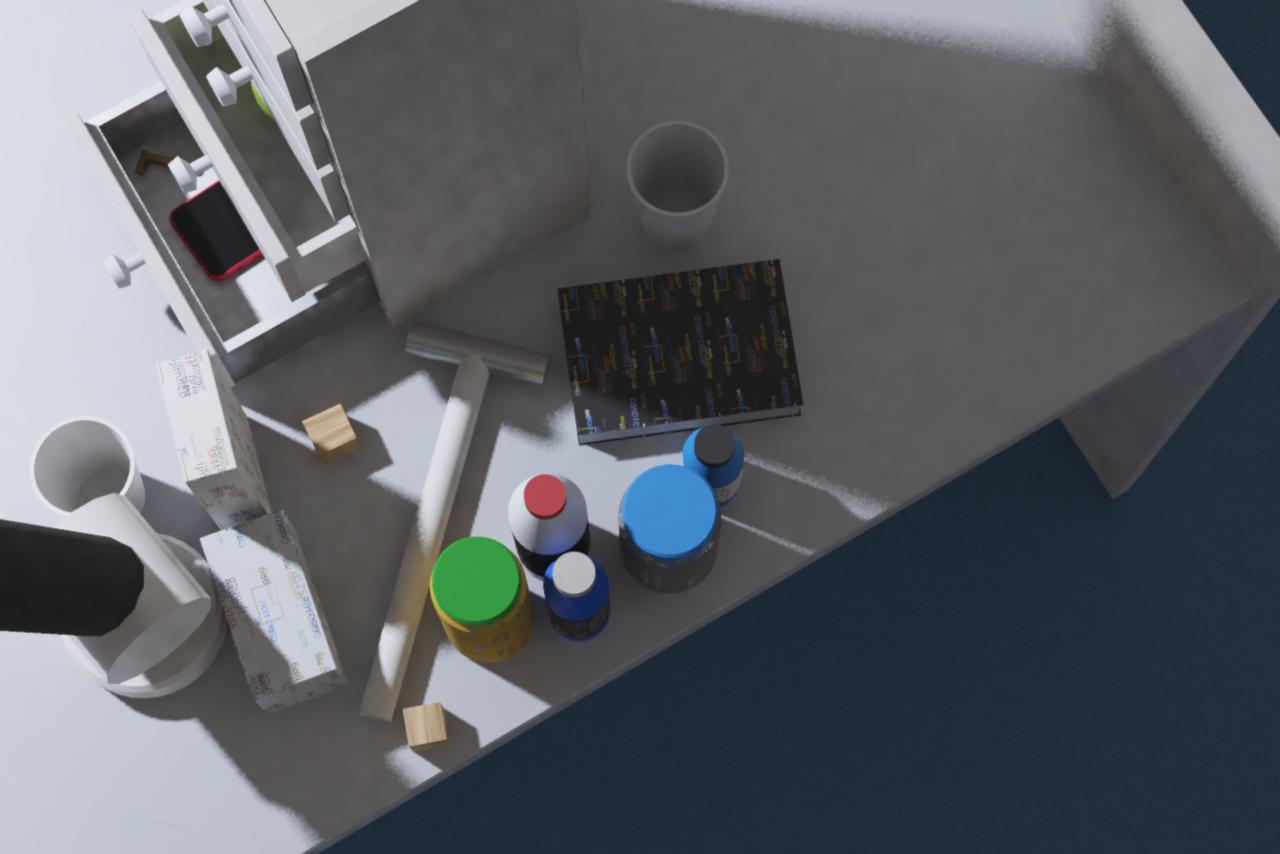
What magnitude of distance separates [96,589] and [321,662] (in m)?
0.209

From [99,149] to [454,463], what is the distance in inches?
14.30

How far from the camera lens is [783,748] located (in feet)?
8.116

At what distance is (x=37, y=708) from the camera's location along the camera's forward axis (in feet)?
6.044

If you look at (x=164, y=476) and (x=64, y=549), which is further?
(x=164, y=476)

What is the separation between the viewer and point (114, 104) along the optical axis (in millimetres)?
1971

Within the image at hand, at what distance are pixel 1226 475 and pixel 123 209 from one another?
1.241 meters

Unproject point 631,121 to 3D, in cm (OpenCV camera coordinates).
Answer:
(-0.7, -24.5, 196.5)

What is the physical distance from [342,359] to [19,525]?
1.344 ft

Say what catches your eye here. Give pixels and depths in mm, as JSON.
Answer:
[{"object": "jar", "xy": [669, 528], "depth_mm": 1751}, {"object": "bottle", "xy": [577, 596], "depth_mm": 1732}]

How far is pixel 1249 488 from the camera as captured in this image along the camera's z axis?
2.543 m

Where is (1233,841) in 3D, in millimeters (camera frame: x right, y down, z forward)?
(594, 415, 2447)

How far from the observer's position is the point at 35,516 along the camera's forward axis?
1882 millimetres

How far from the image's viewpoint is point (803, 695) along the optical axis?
8.163ft

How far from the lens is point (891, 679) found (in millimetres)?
2492

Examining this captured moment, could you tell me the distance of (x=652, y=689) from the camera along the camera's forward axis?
8.170 feet

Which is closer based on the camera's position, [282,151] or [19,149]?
[282,151]

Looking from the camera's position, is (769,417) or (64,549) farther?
(769,417)
